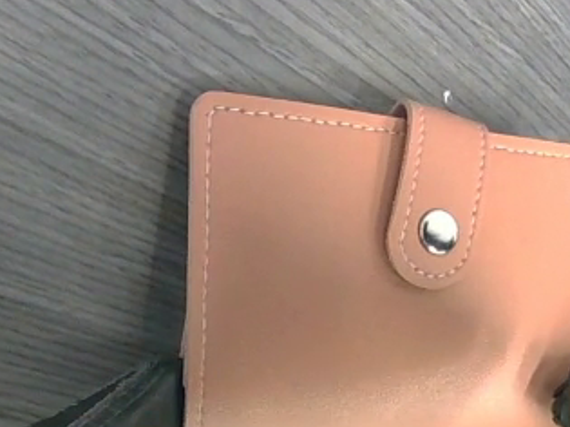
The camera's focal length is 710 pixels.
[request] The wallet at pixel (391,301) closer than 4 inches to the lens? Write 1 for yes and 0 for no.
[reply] 0
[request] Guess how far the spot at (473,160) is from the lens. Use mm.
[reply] 158
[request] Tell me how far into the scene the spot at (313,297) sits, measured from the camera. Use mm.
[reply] 145
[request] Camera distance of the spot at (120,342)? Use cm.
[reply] 14.9
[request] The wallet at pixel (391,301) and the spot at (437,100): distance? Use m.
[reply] 0.061
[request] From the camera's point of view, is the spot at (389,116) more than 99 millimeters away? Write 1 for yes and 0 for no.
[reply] 1
